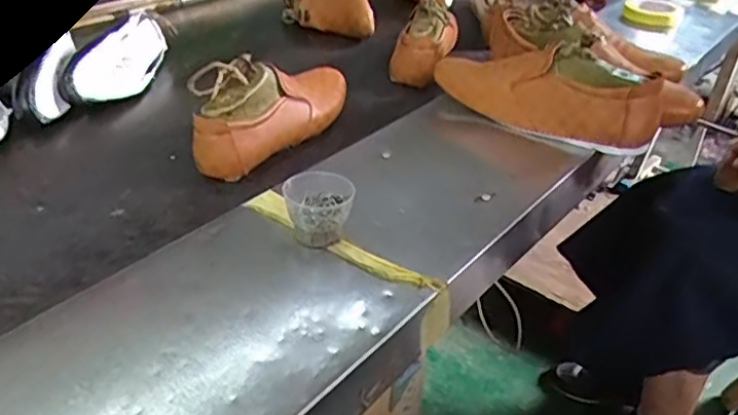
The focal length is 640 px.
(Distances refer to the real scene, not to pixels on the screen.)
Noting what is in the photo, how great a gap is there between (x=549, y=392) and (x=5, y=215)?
106.9 centimetres

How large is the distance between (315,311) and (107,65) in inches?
23.28

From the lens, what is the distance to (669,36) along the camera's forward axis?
3.853 feet

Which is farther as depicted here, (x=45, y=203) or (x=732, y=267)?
(x=732, y=267)

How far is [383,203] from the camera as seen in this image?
2.123 ft

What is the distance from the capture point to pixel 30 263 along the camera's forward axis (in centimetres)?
61.5

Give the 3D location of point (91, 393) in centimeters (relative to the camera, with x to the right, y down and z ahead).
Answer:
(-19.1, 12.9, 44.0)

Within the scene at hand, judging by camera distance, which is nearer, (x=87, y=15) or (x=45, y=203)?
(x=45, y=203)

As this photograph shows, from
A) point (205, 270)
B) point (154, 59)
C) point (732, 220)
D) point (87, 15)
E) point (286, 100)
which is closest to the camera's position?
point (205, 270)

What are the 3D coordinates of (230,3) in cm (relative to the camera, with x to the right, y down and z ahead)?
(-30.2, -44.5, 139.0)

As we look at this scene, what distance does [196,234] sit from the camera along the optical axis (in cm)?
58.0

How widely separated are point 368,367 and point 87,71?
0.630 meters

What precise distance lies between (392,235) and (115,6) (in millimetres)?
921

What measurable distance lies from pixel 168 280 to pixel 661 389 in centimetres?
88.8

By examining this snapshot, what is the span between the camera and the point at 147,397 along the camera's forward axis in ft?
1.446

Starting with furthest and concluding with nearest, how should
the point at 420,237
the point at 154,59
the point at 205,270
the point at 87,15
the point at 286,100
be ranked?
the point at 87,15 → the point at 154,59 → the point at 286,100 → the point at 420,237 → the point at 205,270

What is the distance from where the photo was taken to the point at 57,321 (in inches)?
19.43

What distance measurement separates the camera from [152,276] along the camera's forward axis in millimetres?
531

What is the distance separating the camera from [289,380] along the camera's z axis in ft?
1.490

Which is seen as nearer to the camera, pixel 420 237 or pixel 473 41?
pixel 420 237

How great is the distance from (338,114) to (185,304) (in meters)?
0.438

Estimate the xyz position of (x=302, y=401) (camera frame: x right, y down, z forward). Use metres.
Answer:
(-0.045, 0.133, 0.437)

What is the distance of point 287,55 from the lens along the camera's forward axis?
1.262 meters
